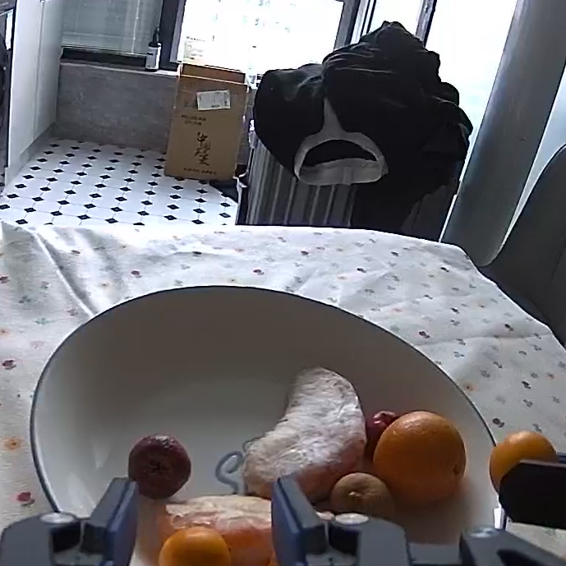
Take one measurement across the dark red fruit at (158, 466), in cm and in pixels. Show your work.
True size ≈ 2.6 cm
Endpoints: (139, 440), (177, 490)
Size in pixels = √((177 − 139)² + (490 − 440)²) = 63 px
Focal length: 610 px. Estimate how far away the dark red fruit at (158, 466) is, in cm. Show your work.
Depth = focal length × true size / size in pixels = 610 × 2.6 / 63 = 25.2 cm
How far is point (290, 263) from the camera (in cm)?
45.5
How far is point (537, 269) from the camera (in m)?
1.142
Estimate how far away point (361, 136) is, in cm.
112.1
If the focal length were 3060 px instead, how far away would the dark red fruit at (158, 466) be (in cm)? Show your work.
Depth = focal length × true size / size in pixels = 3060 × 2.6 / 63 = 126.3 cm
